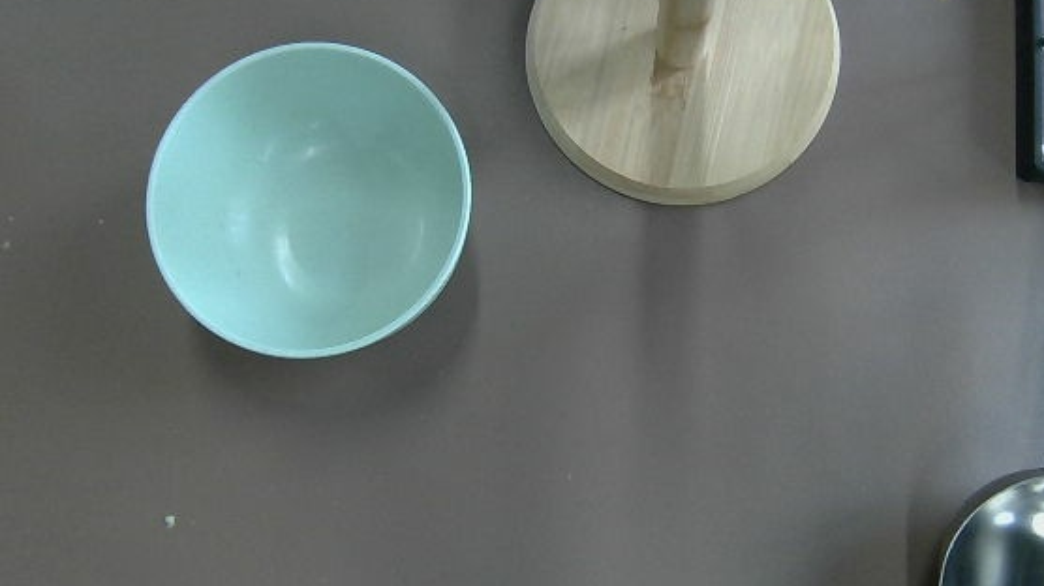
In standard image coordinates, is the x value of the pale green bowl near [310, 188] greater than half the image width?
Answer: no
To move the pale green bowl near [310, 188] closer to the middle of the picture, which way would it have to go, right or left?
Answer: right
